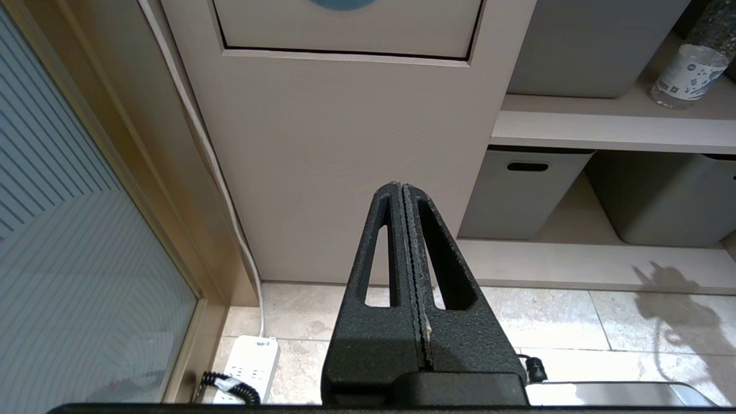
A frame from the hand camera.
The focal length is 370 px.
Question: Find the distance between the point at (53, 172) and the camera. Answer in cm.
Answer: 38.8 centimetres

Question: Find the distance between the point at (237, 171) and the camera. Answer in cm.
Answer: 58.6 centimetres

Question: Find the distance between the point at (104, 99) and the camera. Answer in cm.
Answer: 41.6 centimetres

Question: Find the distance between the point at (490, 66) and the camera. Answer in cm.
Answer: 45.2 centimetres

Question: Find the distance between the point at (590, 84) and the camera. Answer in cm.
Answer: 59.0 centimetres

Question: Find the distance between the point at (41, 333) and the camera. Answer in cm.
Answer: 39.0 centimetres

Question: Give the depth of the point at (649, 204) relative to the camera. Answer in cm.
Answer: 84.5 centimetres

Question: Distance of the point at (590, 84) relative to the point at (41, 333) in cm?
Answer: 79.5 centimetres

